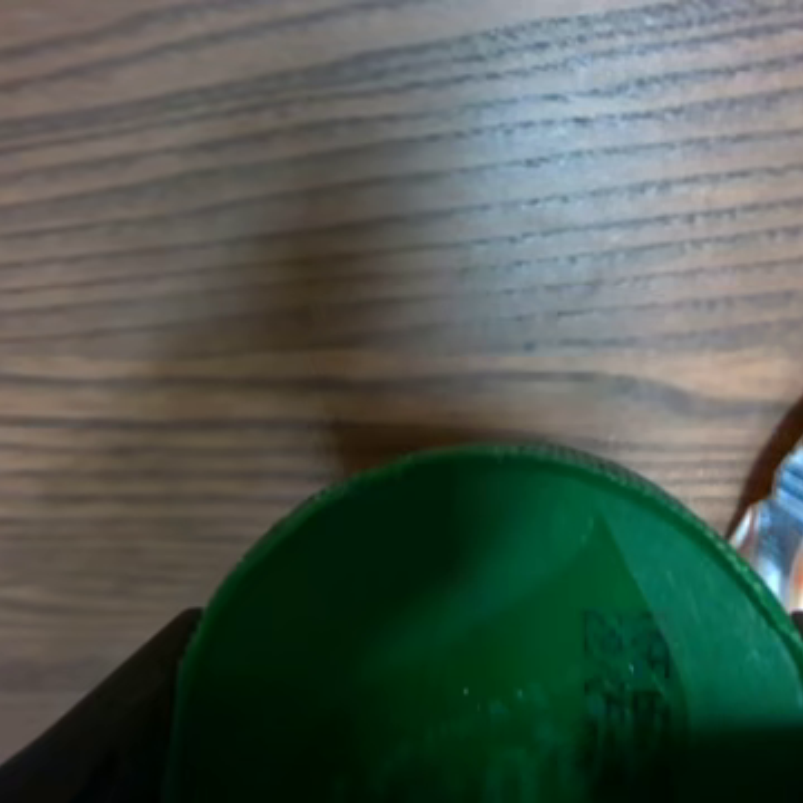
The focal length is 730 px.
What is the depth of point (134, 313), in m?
0.155
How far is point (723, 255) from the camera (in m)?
0.159
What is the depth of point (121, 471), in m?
0.162
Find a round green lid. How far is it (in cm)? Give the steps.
Position in the image: (491, 634)
Edges: (198, 625), (790, 622)
Apparent span = √((790 − 198)² + (625 − 622)²) = 592 px
Physical span ≈ 5.9 cm
Depth = focal length × physical span ÷ apparent span = 730 × 5.9 ÷ 592 = 7.3 cm
